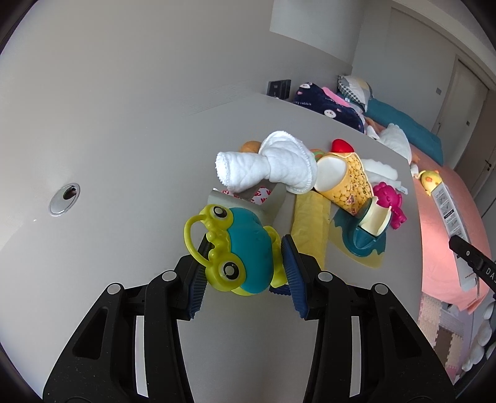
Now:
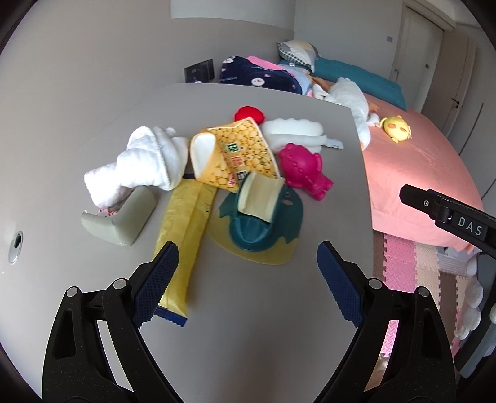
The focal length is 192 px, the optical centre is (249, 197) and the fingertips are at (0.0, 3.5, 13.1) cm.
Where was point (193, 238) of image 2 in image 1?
[325, 238]
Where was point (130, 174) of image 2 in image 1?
[282, 171]
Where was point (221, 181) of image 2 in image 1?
[342, 198]
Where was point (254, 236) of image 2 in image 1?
[362, 244]
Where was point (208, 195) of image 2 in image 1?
[327, 207]
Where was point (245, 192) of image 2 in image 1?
[371, 211]
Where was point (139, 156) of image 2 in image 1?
[293, 158]
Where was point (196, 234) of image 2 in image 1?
[326, 235]
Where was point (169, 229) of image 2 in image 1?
[308, 226]
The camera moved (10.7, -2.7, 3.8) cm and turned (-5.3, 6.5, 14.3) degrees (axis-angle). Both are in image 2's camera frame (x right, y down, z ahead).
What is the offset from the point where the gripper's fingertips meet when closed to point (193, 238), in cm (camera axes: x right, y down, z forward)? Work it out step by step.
Same point in image 1: (325, 238)
Lens distortion: too large to triangulate
Depth by eye ≈ 14.9 cm
Right of the camera ≈ -4.5 cm
Down from the camera ≈ 3.4 cm
From the fingertips = (right, down, depth) − fingertips = (-4.5, 3.4, 14.9) − (0.0, 3.5, 13.1) = (-4.5, -0.1, 1.8) cm
Between the fingers? no
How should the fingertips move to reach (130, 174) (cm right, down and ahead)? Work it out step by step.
Same point in image 1: (282, 171)
Lens distortion: too large to triangulate
Depth by eye ≈ 14.4 cm
Right of the camera ≈ -10.4 cm
Down from the camera ≈ -2.0 cm
From the fingertips = (right, down, depth) − fingertips = (-10.4, -2.0, 14.4) − (0.0, 3.5, 13.1) = (-10.4, -5.5, 1.3) cm
Between the fingers? no
